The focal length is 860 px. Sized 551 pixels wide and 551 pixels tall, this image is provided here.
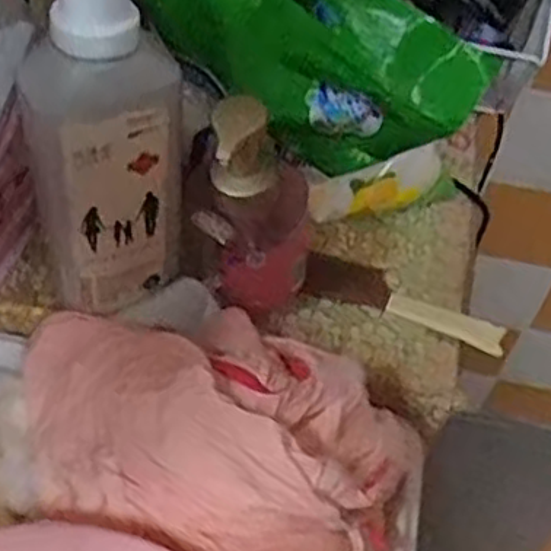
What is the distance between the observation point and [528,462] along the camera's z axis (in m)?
1.748

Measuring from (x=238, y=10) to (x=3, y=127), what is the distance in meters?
0.170

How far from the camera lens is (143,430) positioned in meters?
0.525

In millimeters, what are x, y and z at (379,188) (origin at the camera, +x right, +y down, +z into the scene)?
(84, -70, 697)

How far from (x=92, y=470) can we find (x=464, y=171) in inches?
18.17

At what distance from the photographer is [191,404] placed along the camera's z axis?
1.719ft

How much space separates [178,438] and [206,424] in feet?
0.062

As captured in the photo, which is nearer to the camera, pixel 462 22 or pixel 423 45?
pixel 423 45

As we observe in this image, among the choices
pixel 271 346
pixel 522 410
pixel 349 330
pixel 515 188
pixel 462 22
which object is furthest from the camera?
pixel 522 410

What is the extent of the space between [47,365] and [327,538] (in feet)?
0.735

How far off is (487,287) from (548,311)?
4.50 inches

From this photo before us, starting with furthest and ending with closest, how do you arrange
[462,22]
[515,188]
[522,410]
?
[522,410] > [515,188] > [462,22]

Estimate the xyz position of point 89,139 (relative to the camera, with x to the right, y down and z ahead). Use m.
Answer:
(-0.109, -0.080, 0.499)

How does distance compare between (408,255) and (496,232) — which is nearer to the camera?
(408,255)

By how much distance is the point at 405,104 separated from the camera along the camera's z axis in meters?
0.556

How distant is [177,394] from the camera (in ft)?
1.729

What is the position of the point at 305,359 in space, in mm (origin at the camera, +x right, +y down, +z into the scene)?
(21, 58, 593)

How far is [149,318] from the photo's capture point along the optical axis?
608 millimetres

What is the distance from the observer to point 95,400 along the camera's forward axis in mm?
555

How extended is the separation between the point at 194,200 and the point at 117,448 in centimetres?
17.2

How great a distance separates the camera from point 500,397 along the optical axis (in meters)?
1.663

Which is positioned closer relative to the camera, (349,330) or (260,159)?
(260,159)

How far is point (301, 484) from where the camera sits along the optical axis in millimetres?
516
